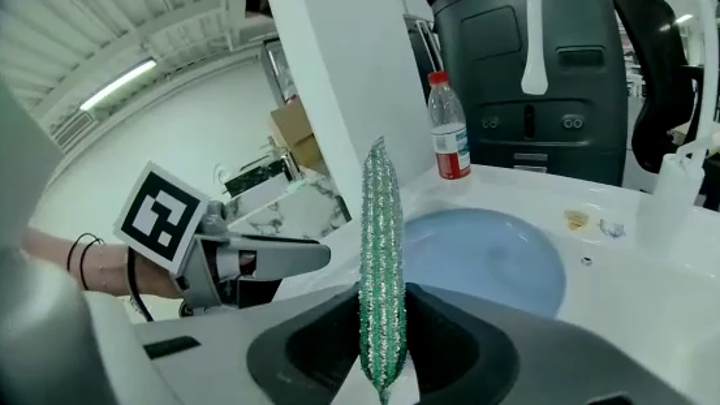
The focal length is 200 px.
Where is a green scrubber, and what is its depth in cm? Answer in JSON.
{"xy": [382, 244], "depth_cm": 9.9}
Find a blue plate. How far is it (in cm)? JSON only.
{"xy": [486, 258], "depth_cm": 24.8}
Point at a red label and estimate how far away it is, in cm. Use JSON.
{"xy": [452, 166], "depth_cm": 34.4}
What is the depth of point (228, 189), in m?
1.137
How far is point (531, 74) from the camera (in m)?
0.166
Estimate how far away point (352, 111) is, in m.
0.378
